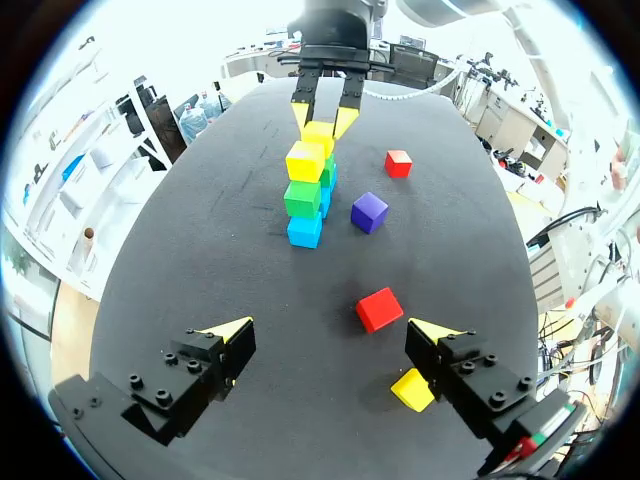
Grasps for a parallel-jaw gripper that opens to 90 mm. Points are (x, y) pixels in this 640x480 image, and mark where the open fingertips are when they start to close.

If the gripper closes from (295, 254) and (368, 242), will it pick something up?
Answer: No

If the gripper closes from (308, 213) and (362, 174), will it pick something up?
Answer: No

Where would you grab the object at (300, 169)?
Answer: [[282, 175], [331, 180]]

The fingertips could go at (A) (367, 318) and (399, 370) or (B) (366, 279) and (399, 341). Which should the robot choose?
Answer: B

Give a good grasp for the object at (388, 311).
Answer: [[352, 326], [398, 300]]

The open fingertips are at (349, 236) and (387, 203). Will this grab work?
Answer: Yes

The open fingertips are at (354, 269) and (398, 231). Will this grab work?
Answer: No

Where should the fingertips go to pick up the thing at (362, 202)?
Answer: [[357, 195], [387, 240]]

